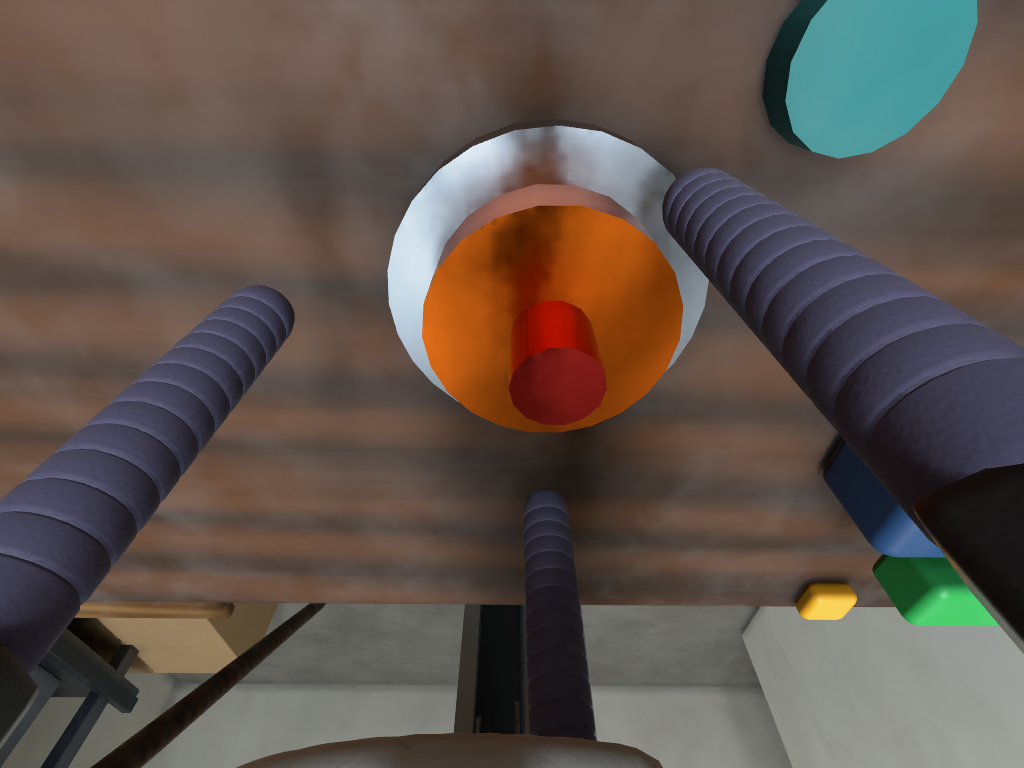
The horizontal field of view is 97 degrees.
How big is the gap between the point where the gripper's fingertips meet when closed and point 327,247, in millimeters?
76

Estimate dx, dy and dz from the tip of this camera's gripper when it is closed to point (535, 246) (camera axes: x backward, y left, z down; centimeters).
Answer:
(1.7, -1.0, -2.9)

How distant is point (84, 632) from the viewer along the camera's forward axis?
1387 mm

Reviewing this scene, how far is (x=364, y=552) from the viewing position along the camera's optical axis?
10.72 inches

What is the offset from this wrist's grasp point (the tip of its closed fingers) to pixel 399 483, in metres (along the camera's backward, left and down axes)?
(-0.095, 0.054, 0.060)

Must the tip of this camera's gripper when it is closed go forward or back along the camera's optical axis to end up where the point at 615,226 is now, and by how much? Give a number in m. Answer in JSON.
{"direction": "back", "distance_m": 0.020}

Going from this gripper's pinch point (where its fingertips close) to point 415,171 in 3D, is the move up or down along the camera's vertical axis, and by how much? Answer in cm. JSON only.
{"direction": "up", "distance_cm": 5.9}

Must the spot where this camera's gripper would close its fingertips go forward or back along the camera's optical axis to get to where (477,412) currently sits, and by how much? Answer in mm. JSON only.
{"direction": "forward", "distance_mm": 19}

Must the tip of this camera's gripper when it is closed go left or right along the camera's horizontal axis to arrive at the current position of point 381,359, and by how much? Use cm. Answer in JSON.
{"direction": "left", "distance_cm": 5.0}

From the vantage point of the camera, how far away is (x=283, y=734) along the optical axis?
2.135m

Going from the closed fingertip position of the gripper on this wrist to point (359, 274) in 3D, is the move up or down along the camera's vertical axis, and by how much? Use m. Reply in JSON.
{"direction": "up", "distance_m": 0.031}

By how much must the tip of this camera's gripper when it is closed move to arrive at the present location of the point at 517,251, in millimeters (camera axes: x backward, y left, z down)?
(16, -5, -27)

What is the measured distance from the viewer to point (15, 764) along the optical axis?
5.059 ft

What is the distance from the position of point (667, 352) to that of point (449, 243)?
0.076 m

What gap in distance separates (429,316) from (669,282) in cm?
7.1

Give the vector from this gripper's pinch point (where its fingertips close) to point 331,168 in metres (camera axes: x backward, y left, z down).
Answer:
(-0.005, 0.054, -0.060)

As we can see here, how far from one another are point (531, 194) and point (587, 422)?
78 millimetres

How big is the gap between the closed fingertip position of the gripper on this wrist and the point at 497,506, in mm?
130

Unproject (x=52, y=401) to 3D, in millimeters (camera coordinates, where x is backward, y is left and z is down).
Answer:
(-203, 205, 8)

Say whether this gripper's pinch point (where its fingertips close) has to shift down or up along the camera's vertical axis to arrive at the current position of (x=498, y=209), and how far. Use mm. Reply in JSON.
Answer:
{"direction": "up", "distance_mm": 39}
